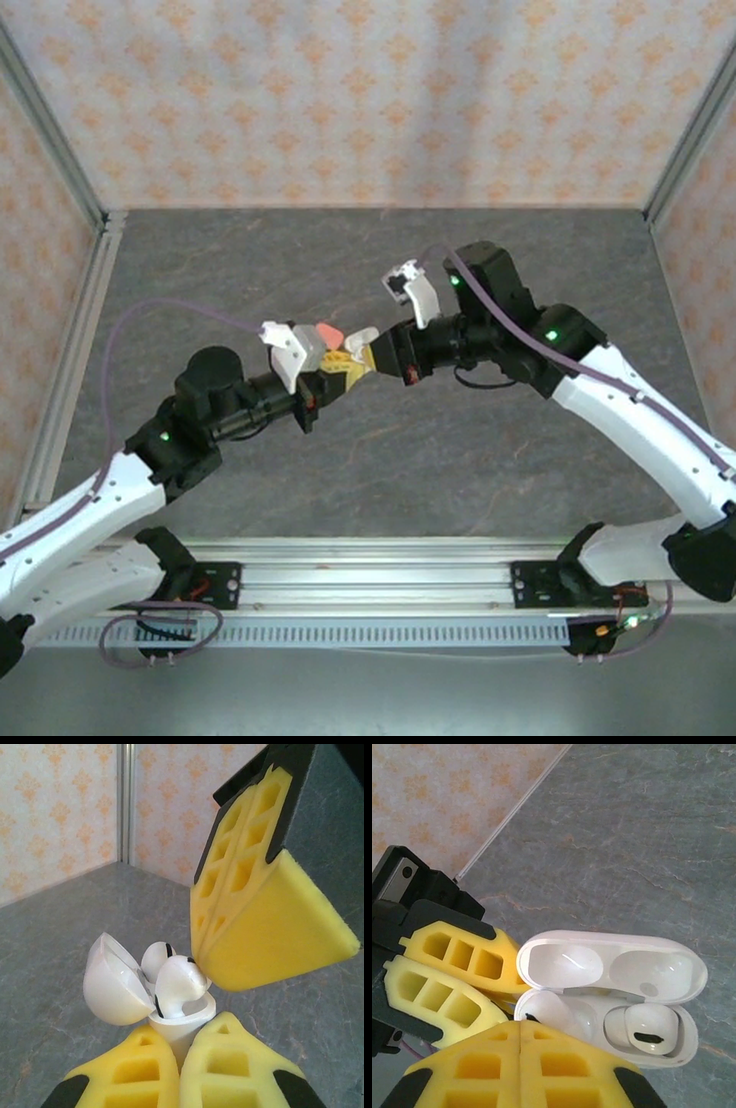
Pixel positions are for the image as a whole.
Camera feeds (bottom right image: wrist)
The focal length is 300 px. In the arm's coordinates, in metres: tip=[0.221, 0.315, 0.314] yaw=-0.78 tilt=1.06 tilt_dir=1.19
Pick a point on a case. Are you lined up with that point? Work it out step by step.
Case: at (689, 1043)
Where the gripper would land, going straight down: (684, 1063)
Error right in the picture: about 0.042 m
Error up in the picture: about -0.003 m
Picture right, in the arm's axes = (cos(yaw), sin(yaw)) = (cos(-0.78), sin(-0.78)) = (0.711, -0.703)
Picture up, in the arm's axes = (-sin(yaw), cos(yaw)) = (0.703, 0.711)
Move = error right * picture right + error up * picture up = 0.042 * (0.711, -0.703) + (-0.003) * (0.703, 0.711) = (0.028, -0.032) m
Goal = tip + move = (0.221, 0.315) + (0.028, -0.032) = (0.249, 0.283) m
Distance to move = sqrt(0.028^2 + (-0.032)^2) = 0.043 m
Lined up (within 0.02 m)? 0.043 >= 0.02, so no
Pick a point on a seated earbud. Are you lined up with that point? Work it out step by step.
Seated earbud: at (648, 1028)
Where the gripper would land, going straight down: (684, 1063)
Error right in the picture: about 0.034 m (measured parallel to the ground, though from here the point appears left of the landing spot)
Error up in the picture: about 0.001 m
Picture right, in the arm's axes = (cos(yaw), sin(yaw)) = (cos(-0.78), sin(-0.78)) = (0.711, -0.703)
Picture up, in the arm's axes = (-sin(yaw), cos(yaw)) = (0.703, 0.711)
Move = error right * picture right + error up * picture up = 0.034 * (0.711, -0.703) + 0.001 * (0.703, 0.711) = (0.025, -0.023) m
Goal = tip + move = (0.221, 0.315) + (0.025, -0.023) = (0.246, 0.292) m
Distance to move = sqrt(0.025^2 + (-0.023)^2) = 0.034 m
Lined up (within 0.02 m)? 0.034 >= 0.02, so no
